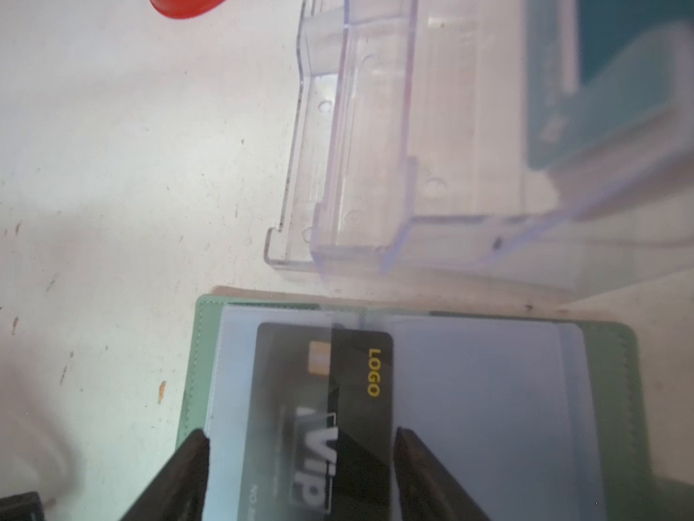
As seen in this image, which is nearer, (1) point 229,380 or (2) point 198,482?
(2) point 198,482

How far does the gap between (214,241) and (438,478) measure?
0.128 metres

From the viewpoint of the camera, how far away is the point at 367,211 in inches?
5.48

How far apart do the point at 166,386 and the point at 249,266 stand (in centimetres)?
6.7

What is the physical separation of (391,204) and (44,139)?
25.0 centimetres

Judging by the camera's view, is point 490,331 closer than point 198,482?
No

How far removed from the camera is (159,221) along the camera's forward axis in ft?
0.524

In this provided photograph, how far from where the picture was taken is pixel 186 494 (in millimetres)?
69

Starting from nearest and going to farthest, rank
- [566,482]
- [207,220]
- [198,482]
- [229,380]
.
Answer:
[198,482] → [566,482] → [229,380] → [207,220]

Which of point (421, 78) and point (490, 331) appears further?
point (421, 78)

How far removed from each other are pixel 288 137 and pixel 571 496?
0.543ft

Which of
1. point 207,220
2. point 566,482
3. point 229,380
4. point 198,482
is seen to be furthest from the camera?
point 207,220

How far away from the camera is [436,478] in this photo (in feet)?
0.244

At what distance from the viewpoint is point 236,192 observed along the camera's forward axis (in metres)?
0.154

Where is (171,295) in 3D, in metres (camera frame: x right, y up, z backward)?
(-0.089, -0.017, -0.147)

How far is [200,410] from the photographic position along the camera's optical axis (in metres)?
0.132

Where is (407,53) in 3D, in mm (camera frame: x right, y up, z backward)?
(26, 89, -153)

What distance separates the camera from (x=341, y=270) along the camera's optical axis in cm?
13.5

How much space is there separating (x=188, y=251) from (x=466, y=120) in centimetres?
13.9

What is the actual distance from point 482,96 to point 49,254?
25.0 centimetres

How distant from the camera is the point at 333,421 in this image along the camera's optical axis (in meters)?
0.118

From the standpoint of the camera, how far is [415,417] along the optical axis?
118mm

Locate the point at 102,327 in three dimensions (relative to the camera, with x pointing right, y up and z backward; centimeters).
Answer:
(-13.3, -3.4, -15.1)
